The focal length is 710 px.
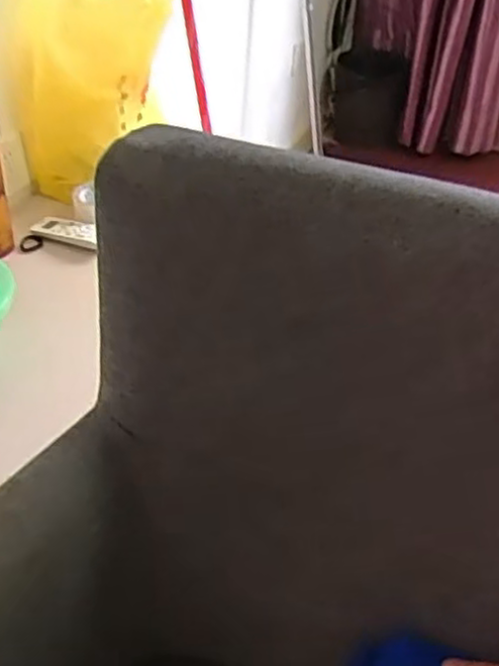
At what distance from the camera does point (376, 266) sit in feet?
1.284

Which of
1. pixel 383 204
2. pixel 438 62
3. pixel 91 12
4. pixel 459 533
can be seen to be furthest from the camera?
pixel 438 62

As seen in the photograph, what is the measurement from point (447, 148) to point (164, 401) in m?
2.356

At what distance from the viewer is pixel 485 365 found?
37.9 cm

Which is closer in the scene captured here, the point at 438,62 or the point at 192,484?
the point at 192,484

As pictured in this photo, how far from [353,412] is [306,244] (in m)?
0.108

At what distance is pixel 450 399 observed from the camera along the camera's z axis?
0.400m

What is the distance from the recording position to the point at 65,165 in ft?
3.943

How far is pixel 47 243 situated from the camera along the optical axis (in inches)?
43.67

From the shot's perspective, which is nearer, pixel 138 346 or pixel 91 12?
pixel 138 346

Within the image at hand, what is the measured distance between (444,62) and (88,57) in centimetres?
165.5

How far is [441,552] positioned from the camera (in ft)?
1.457

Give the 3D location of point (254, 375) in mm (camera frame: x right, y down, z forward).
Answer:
(3, 27, 452)

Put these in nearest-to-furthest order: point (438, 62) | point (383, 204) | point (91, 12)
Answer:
point (383, 204) < point (91, 12) < point (438, 62)

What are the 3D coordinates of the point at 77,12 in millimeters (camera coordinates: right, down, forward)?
(-242, -447, 1050)

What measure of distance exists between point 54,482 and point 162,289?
15.4cm

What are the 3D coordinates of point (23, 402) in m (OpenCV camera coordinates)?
(-0.264, 0.081, 0.833)

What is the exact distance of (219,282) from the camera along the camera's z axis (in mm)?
423

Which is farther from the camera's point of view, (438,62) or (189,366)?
(438,62)

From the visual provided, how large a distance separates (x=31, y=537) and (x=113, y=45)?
0.857 m

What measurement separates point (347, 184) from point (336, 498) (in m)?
0.204

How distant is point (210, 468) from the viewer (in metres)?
0.496

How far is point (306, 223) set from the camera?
1.302ft
